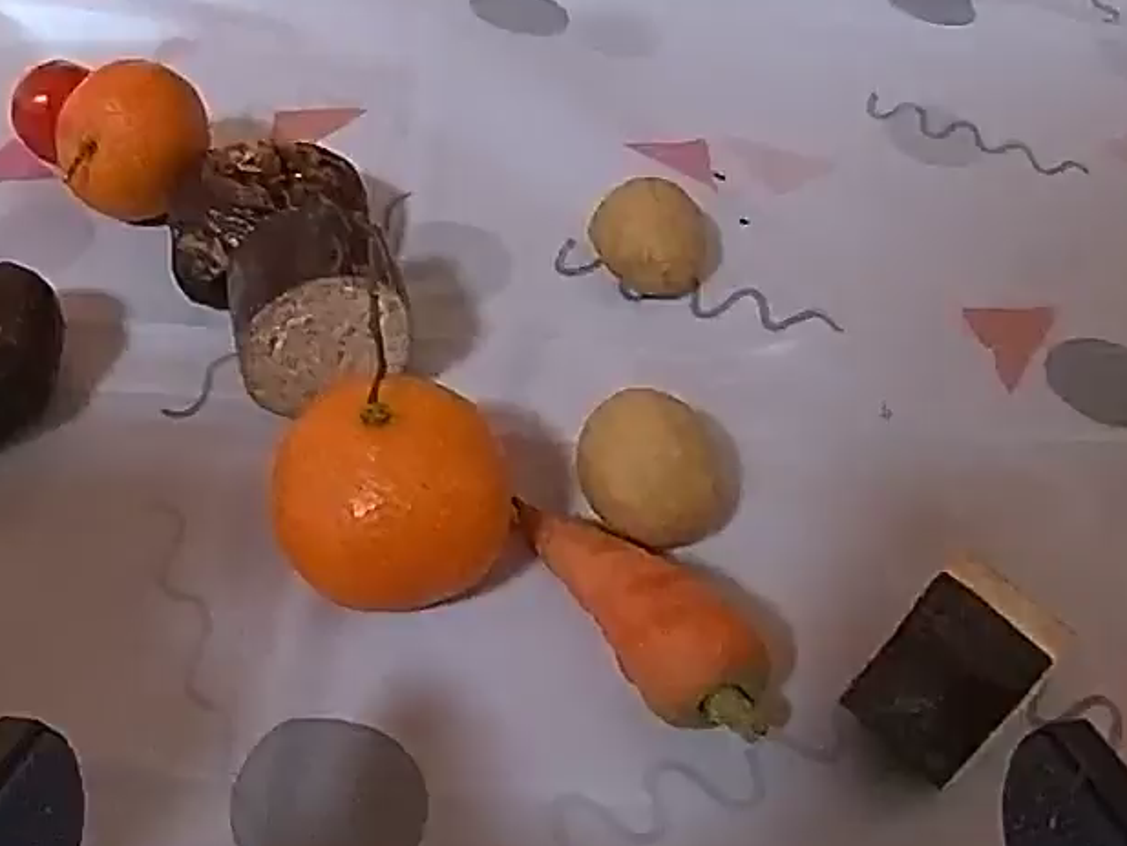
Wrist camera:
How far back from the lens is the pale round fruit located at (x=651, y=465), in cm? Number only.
19.6
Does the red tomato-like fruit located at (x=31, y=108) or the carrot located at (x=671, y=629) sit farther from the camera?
red tomato-like fruit
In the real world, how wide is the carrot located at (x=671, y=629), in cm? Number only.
1.9
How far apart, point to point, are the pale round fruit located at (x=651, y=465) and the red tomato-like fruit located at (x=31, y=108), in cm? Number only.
19.3
